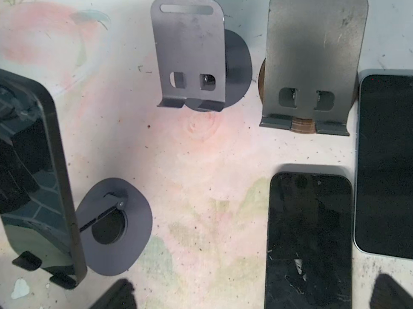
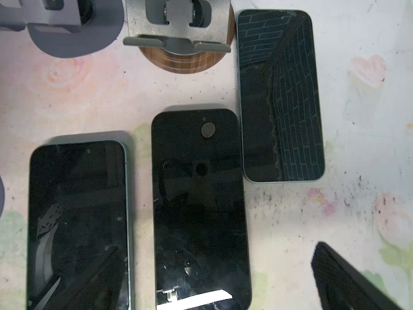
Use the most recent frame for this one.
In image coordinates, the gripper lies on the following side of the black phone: left.
